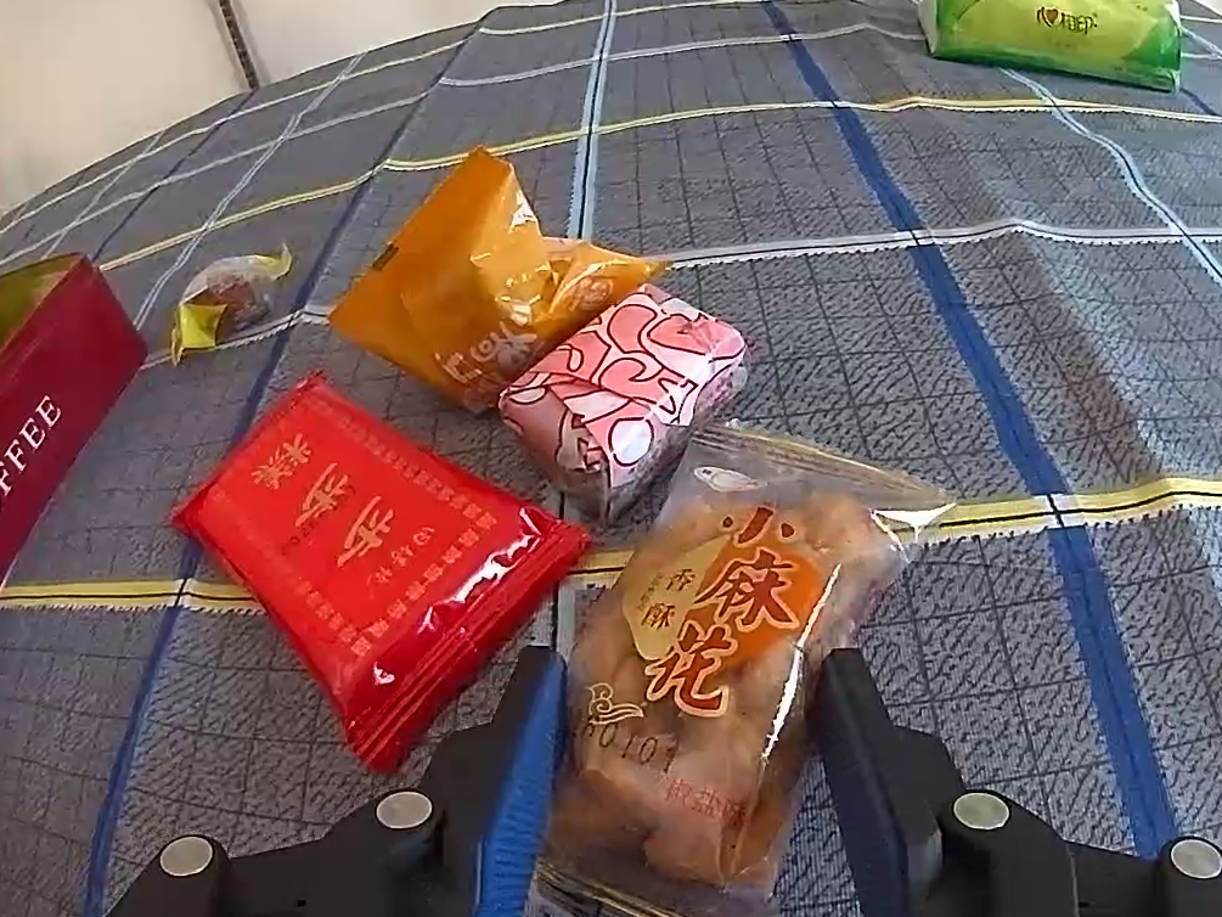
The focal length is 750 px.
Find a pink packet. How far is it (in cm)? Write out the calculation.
Location: (625, 393)
Opposite edges: (543, 469), (723, 322)
Size in pixels = √((723 − 543)² + (469 − 322)²) = 232 px
True size ≈ 5.0 cm
Depth = focal length × true size / size in pixels = 750 × 5.0 / 232 = 16.2 cm
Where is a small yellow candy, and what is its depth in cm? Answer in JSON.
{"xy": [230, 296], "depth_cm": 22.4}
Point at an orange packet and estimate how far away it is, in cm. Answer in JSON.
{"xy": [467, 283], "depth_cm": 16.1}
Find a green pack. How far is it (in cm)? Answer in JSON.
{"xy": [1051, 4], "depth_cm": 28.1}
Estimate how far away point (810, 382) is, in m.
0.181
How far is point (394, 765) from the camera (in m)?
0.127
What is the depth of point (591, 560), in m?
0.153
